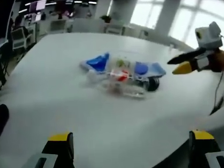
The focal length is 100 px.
Could you tell me how far apart the bottle seen at [125, 78] and the white table seen at [61, 101] really are? Reply in plain English.
Taking depth into account, the bottle seen at [125, 78] and the white table seen at [61, 101] are 18.0cm apart.

Could you tell me how far apart the point at [126, 120] and the point at [177, 24] really are? Reply in plain English.
Taking depth into account, the point at [126, 120] and the point at [177, 24] are 305.7cm apart.

Could you tell me how far apart the point at [153, 11] and the point at [179, 104] really are? Reply in plain English.
Taking depth into account, the point at [153, 11] and the point at [179, 104] are 377.5cm apart.

Could you tell me how far apart the point at [67, 44] and the point at [93, 75] really are? Reply in plain English.
Taking depth into account, the point at [67, 44] and the point at [93, 75] are 45.2cm apart.

What's the z-distance of the point at [179, 104] from the camera? Reply in plain English.
Measured from the camera, the point at [179, 104] is 29.2cm away.

Which sits in front relative to the camera, the white table seen at [61, 101] or the bottle seen at [125, 78]? Reply in plain English.
Of the bottle seen at [125, 78] and the white table seen at [61, 101], the one nearer the lens is the white table.

How far into the scene is the point at [126, 120], counting from the camera? Reply in plain English.
The estimated depth of the point at [126, 120] from the camera is 22.2cm.

Which is nearer to the camera, would you say: the point at [93, 75] or the point at [67, 44]? Reply in plain English.
Comparing how far the point at [93, 75] and the point at [67, 44] are from the camera, the nearer is the point at [93, 75].

